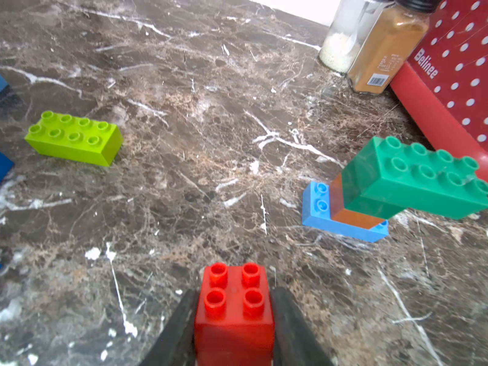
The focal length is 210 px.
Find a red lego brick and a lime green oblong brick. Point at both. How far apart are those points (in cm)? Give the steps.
Red lego brick: pixel (233, 324), depth ≈ 7.9 cm
Lime green oblong brick: pixel (64, 136), depth ≈ 17.4 cm
Difference across the image ≈ 16.9 cm
Depth difference = 17.4 - 7.9 = 9.5 cm
Total distance = √(difference across the image² + depth difference²) = √(16.9² + 9.5²) = 19.4 cm
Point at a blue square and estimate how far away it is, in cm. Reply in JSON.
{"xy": [317, 219], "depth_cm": 16.7}
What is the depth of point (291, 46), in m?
0.34
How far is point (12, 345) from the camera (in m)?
0.12
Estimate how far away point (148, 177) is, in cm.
18.6
